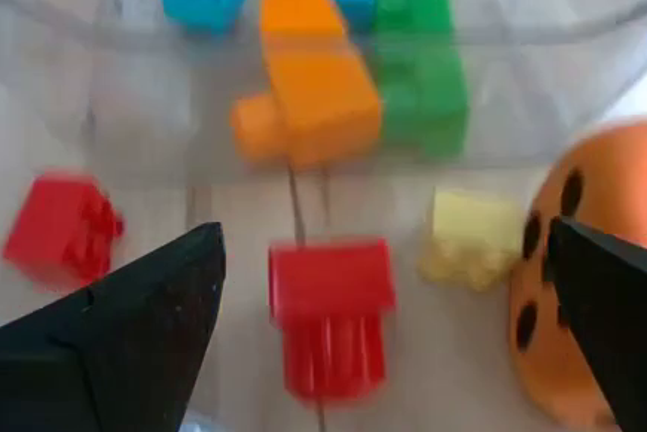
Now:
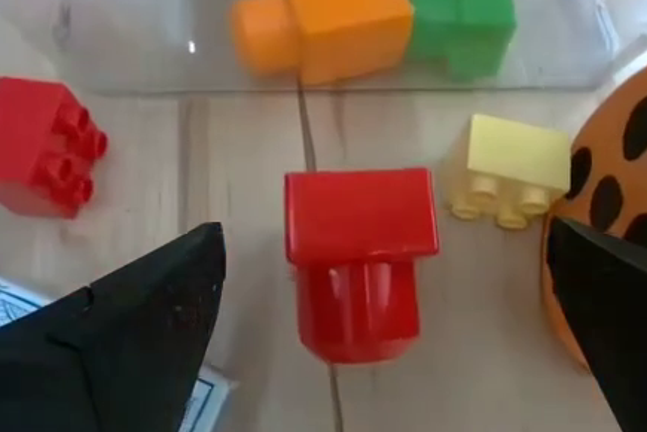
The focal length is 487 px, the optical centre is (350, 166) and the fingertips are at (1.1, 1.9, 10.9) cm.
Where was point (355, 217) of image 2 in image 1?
[327, 280]
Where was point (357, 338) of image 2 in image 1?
[332, 381]
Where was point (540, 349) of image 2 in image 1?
[506, 395]
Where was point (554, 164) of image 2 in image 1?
[508, 231]
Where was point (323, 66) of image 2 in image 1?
[309, 150]
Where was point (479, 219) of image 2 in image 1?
[448, 282]
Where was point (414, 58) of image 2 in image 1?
[386, 141]
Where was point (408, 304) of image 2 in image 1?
[375, 353]
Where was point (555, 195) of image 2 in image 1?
[512, 259]
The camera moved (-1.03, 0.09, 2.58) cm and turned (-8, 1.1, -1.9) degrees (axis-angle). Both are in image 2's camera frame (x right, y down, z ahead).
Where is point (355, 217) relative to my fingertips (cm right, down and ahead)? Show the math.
In image 1: (327, 280)
Lens distortion: small
Corrected for the turn = (327, 280) rotated by (8, -1.1, 1.9) degrees = (316, 209)
Shift in x = 316 − 355 = -39 px
Pixels from centre = 316 − 350 = -34 px
Depth = (focal length × move right − pixels from centre × move ahead) / shift = (487 × (-1.03) − (-34) × 2.58) / (-39) = (-501.61 − (-87.72)) / (-39) = -413.89 / (-39) = 10.6 cm
Right of the camera = (x − centre x) × depth / focal length = (355 − 350) × 10.6 / 487 = 0.1 cm
Down from the camera = (y − centre y) × depth / focal length = (217 − 166) × 10.6 / 487 = 1.1 cm
Offset = (right, down, depth) − fingertips = (0.1, 1.1, 10.6) − (1.1, 1.9, 10.9) = (-1.0, -0.8, -0.3) cm
If I closed now, would that point be between the fingertips? yes
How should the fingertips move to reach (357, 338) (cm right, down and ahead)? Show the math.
In image 1: (332, 381)
Lens distortion: small
Corrected for the turn = (332, 381) rotated by (8, -1.1, 1.9) degrees = (318, 303)
Shift in x = 318 − 357 = -39 px
Pixels from centre = 318 − 350 = -32 px
Depth = (focal length × move right − pixels from centre × move ahead) / shift = (487 × (-1.03) − (-32) × 2.58) / (-39) = (-501.61 − (-82.56)) / (-39) = -419.05 / (-39) = 10.7 cm
Right of the camera = (x − centre x) × depth / focal length = (357 − 350) × 10.7 / 487 = 0.2 cm
Down from the camera = (y − centre y) × depth / focal length = (338 − 166) × 10.7 / 487 = 3.8 cm
Offset = (right, down, depth) − fingertips = (0.2, 3.8, 10.7) − (1.1, 1.9, 10.9) = (-0.9, 1.9, -0.2) cm
If I closed now, would that point be between the fingertips? maybe
